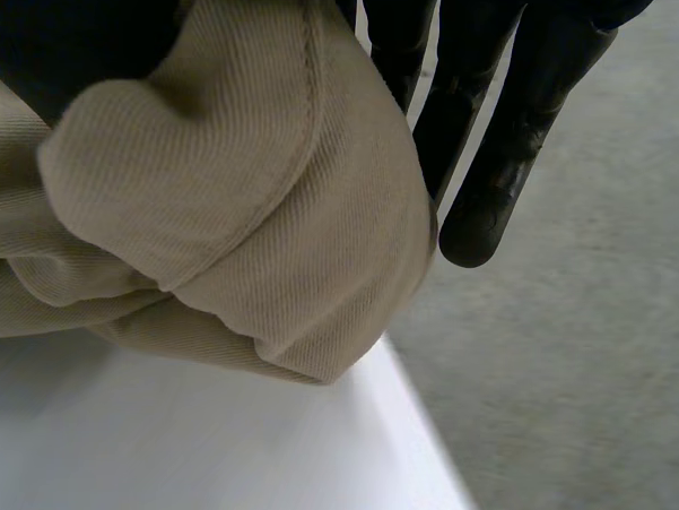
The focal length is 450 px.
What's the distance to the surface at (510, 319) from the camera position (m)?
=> 0.586 m
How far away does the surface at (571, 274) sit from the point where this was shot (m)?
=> 0.577 m
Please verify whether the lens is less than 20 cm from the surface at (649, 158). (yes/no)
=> No
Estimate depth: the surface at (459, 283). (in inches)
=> 21.9 in
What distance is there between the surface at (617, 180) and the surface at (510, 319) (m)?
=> 0.214 m
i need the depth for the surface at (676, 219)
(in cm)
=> 57.3 cm
